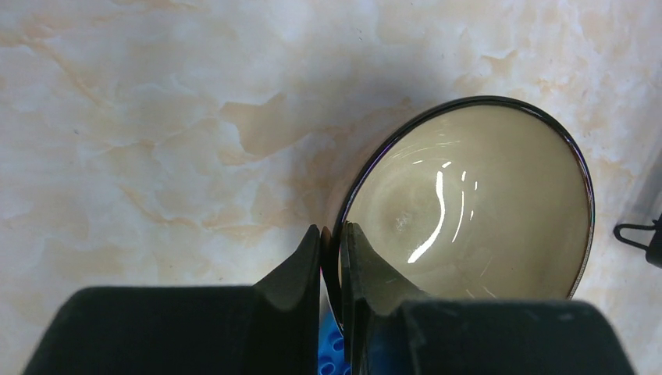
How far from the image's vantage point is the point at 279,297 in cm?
7.4

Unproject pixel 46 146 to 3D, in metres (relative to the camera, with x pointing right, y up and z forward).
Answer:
(-0.118, 0.017, 0.136)

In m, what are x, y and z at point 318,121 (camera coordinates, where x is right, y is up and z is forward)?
(-0.009, 0.034, 0.174)

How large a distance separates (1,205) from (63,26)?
76 millimetres

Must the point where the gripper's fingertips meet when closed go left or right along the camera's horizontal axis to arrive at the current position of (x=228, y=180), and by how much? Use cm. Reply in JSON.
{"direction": "left", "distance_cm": 5.3}

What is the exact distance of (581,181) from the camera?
14.9 cm

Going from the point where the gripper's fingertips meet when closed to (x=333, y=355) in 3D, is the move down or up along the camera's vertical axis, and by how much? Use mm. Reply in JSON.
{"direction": "down", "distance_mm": 74}

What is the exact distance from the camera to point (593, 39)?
0.227 metres

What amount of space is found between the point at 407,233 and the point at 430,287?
0.116 ft

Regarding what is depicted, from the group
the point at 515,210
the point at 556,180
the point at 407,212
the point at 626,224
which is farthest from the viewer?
the point at 626,224

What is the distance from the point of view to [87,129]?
0.457ft

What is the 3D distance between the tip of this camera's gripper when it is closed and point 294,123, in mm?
59

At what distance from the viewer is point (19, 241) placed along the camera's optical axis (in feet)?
0.461

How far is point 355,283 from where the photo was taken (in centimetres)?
8.5

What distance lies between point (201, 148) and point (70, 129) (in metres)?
0.051

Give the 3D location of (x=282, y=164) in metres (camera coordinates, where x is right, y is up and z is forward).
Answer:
(-0.028, 0.012, 0.172)

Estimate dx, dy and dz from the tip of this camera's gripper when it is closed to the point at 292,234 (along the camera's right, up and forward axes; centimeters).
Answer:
(-2.4, -0.6, 3.4)

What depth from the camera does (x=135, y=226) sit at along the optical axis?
155 millimetres

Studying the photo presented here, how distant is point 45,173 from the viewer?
13.8 cm

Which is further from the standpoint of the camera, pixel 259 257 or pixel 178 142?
pixel 259 257

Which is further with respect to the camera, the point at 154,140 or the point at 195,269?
the point at 195,269

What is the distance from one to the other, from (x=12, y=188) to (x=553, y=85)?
299 mm

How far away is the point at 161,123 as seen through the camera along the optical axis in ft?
0.488

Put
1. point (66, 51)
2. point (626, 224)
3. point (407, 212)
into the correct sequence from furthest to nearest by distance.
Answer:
1. point (626, 224)
2. point (407, 212)
3. point (66, 51)

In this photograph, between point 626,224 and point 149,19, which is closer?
point 149,19

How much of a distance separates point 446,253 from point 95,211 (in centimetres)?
18.4

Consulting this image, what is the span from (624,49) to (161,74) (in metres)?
0.303
